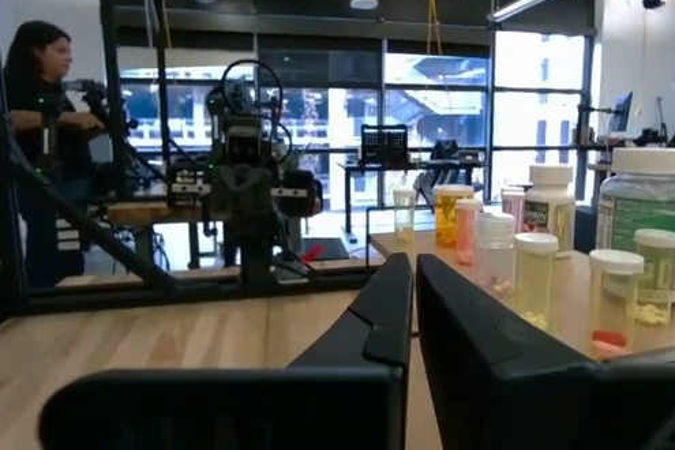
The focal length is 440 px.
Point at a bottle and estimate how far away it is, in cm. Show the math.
Position in the image: (550, 199)
Edges: (524, 208), (573, 211)
Span in pixels = √((573 - 524)² + (211 - 208)²) = 49 px
Real span ≈ 4.5 cm
Distance = focal length × real span / span in pixels = 440 × 4.5 / 49 = 40.4 cm
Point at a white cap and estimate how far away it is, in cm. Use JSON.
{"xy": [652, 161], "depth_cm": 40.3}
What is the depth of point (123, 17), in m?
3.963
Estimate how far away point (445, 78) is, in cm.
488.1
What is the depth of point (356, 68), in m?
4.725
